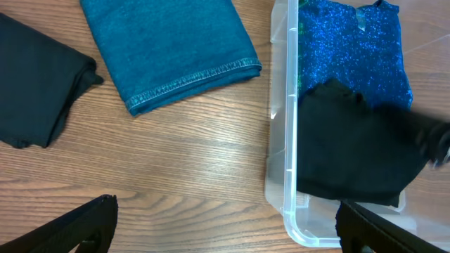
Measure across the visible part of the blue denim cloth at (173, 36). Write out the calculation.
Real span: about 20.7 cm
Edge pixels: (104, 59), (238, 16)
Span in pixels = sqrt((238 - 104)^2 + (59 - 16)^2) = 141 px
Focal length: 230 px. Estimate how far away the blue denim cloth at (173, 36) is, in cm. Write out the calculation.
Depth = focal length * real span / span in pixels = 230 * 20.7 / 141 = 33.8 cm
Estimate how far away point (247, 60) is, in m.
0.339
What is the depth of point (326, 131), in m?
0.319
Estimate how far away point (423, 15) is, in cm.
46.2
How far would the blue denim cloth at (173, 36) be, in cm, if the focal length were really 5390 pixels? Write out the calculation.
Depth = focal length * real span / span in pixels = 5390 * 20.7 / 141 = 791.3 cm
